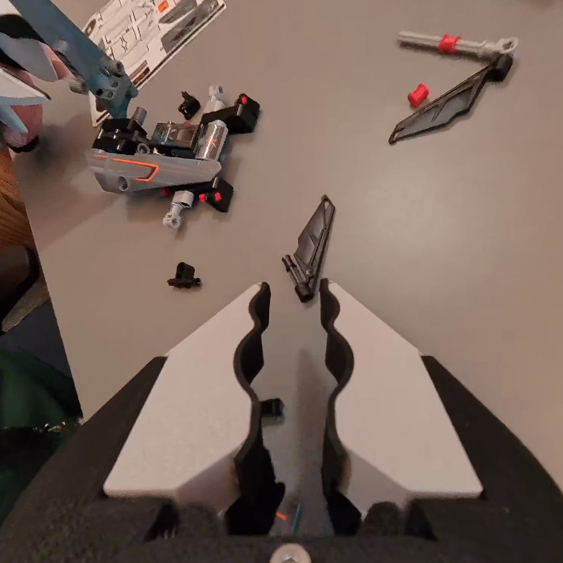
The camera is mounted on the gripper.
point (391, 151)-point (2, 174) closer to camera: point (391, 151)
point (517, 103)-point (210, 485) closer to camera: point (210, 485)
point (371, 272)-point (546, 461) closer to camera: point (546, 461)
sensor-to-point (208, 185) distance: 0.224 m
